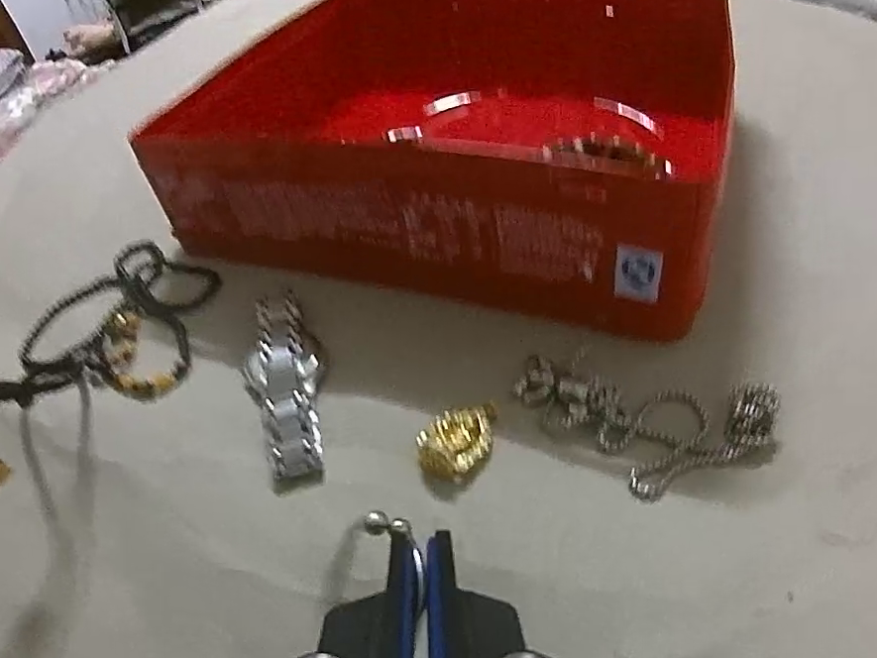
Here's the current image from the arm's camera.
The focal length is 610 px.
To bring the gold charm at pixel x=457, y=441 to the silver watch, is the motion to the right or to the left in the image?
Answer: left
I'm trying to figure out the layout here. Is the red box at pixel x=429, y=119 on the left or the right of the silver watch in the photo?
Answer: right
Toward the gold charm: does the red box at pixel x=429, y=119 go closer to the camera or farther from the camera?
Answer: closer
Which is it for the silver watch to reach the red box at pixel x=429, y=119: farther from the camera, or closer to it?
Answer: farther
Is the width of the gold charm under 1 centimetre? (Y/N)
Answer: N.
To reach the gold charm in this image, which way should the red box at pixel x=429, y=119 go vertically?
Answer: down
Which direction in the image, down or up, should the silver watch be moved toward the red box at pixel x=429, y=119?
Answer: up
